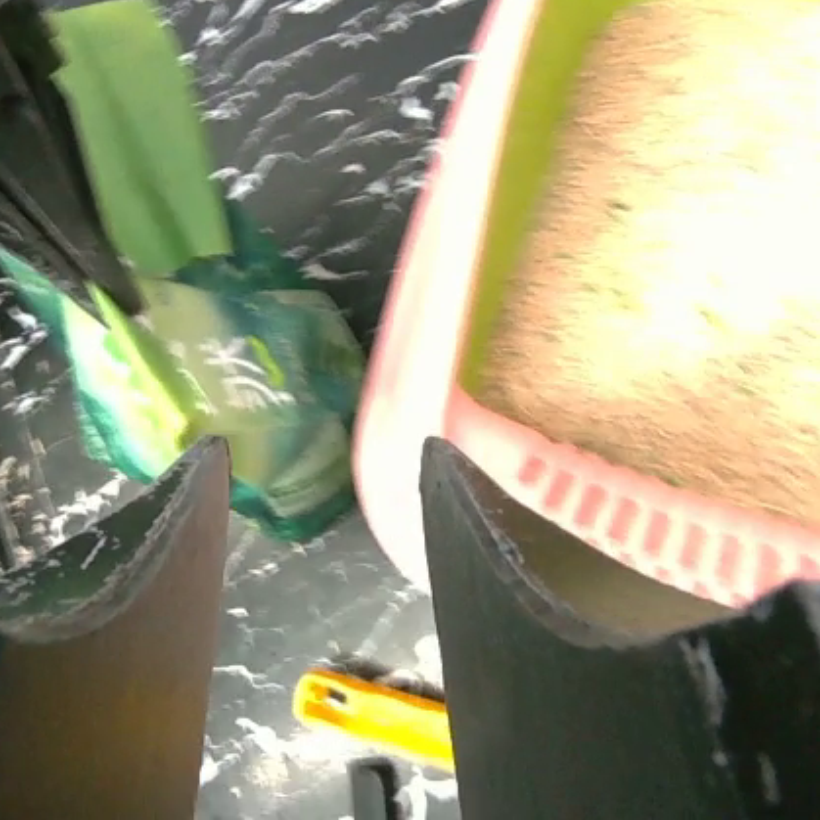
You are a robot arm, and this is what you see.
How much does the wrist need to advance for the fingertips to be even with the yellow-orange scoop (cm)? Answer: 1.4 centimetres
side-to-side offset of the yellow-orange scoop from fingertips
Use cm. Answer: right 3.2 centimetres
